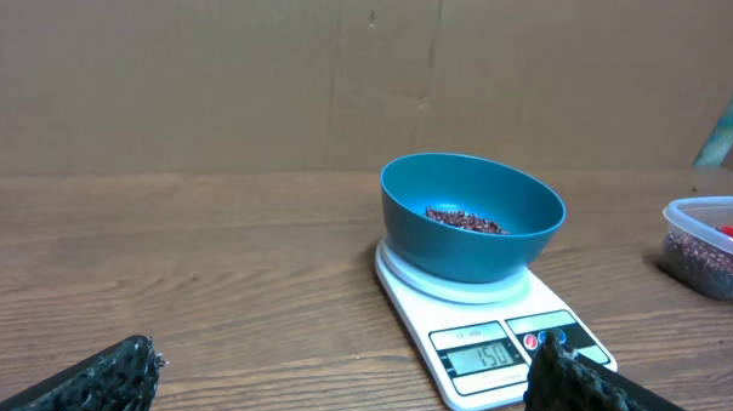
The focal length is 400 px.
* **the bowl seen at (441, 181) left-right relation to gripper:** right
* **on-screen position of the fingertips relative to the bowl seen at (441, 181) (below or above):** below
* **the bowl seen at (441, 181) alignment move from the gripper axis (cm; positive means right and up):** 10, -8
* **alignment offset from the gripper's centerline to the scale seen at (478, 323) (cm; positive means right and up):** 11, -15
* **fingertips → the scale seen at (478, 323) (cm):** 26
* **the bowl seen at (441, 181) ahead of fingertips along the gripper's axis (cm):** 35
